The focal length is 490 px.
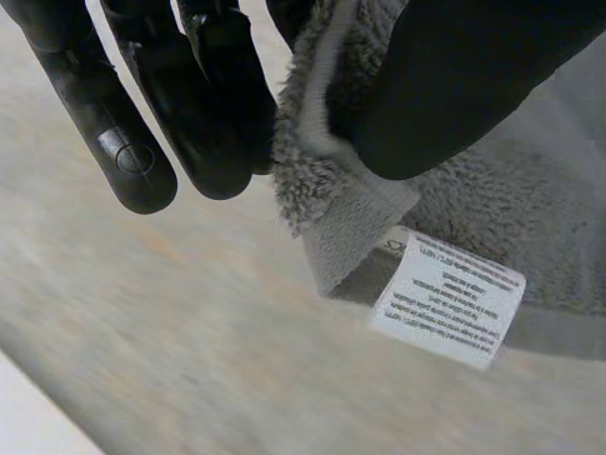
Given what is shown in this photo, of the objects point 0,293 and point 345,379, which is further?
point 0,293

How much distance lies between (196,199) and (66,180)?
0.594 feet

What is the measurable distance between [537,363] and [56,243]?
21.75 inches

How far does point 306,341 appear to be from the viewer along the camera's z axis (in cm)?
52.5

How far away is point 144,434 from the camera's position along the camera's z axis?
0.55 metres

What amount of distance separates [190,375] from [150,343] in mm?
60

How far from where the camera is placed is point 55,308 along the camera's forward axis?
0.58m

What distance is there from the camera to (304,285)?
20.98 inches

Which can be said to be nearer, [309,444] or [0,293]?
[309,444]

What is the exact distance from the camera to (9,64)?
2.112 feet

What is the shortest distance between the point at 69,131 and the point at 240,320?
1.089ft

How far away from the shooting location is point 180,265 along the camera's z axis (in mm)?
561

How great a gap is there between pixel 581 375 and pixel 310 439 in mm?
267

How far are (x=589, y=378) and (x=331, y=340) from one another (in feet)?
0.79

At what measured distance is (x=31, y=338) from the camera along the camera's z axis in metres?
0.58

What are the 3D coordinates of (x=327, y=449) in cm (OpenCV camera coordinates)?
(2.5, 22.5, 50.9)

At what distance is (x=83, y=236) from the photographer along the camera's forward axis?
0.59 m

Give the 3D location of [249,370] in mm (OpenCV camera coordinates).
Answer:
(-58, 154, 533)

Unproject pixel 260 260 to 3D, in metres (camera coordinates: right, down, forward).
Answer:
(-0.048, 0.036, 0.545)

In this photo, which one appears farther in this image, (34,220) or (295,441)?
(34,220)

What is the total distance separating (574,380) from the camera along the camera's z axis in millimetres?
477
